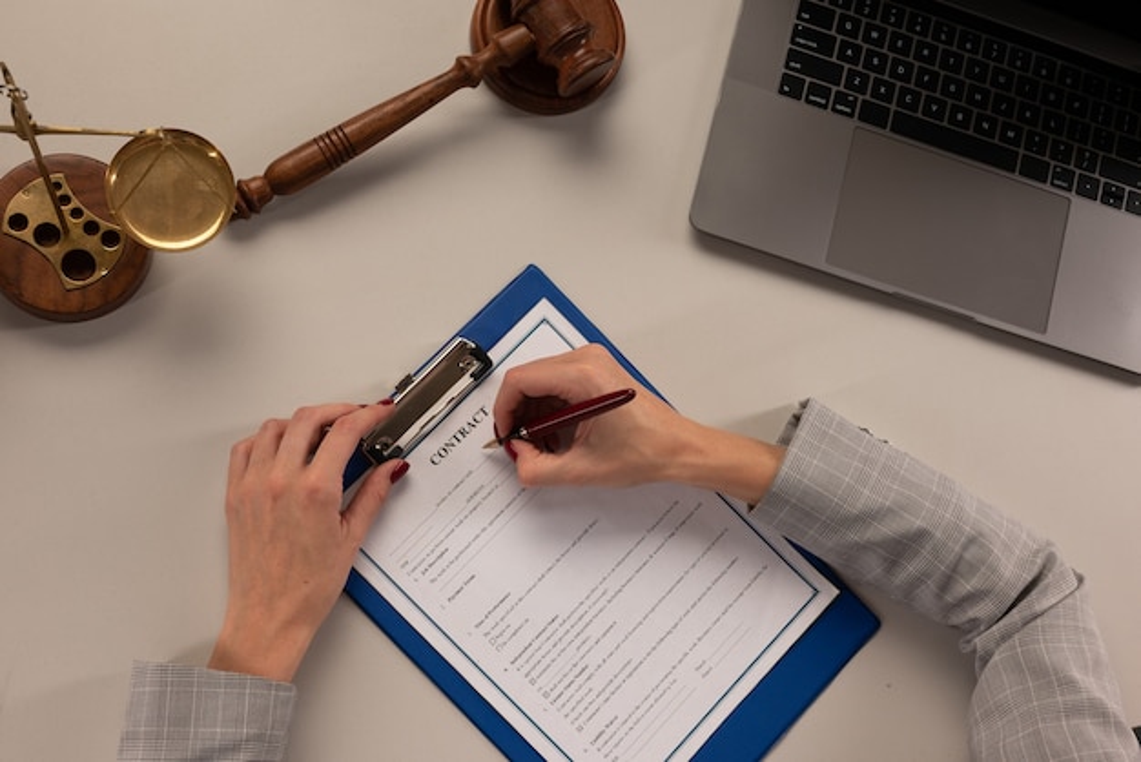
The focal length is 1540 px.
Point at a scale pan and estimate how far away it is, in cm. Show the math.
Pixel: (170, 190)
Opposite edges: (110, 164), (232, 214)
Span in pixels = √((232 − 110)² + (214 − 164)²) = 132 px
Real span ≈ 8.1 cm
Depth = focal length × real span / span in pixels = 1540 × 8.1 / 132 = 94.5 cm
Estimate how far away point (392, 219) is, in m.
1.06
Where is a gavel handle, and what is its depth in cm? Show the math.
Pixel: (376, 123)
Opposite edges: (234, 210), (533, 35)
Span in pixels = √((533 − 234)² + (210 − 35)²) = 346 px
Real span ≈ 22.8 cm
Depth = focal length × real span / span in pixels = 1540 × 22.8 / 346 = 101.5 cm
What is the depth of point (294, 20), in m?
1.06
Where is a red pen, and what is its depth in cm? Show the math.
Pixel: (565, 418)
Opposite edges: (483, 447), (633, 392)
Span in pixels = √((633 − 483)² + (447 − 392)²) = 160 px
Real span ≈ 10.2 cm
Depth = focal length × real span / span in pixels = 1540 × 10.2 / 160 = 98.2 cm
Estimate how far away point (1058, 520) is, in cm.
110.5
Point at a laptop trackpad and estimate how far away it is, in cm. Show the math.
Pixel: (948, 232)
Opposite edges: (842, 188), (1056, 274)
Span in pixels = √((1056 − 842)² + (274 − 188)²) = 231 px
Real span ≈ 16.2 cm
Depth = focal length × real span / span in pixels = 1540 × 16.2 / 231 = 108.0 cm
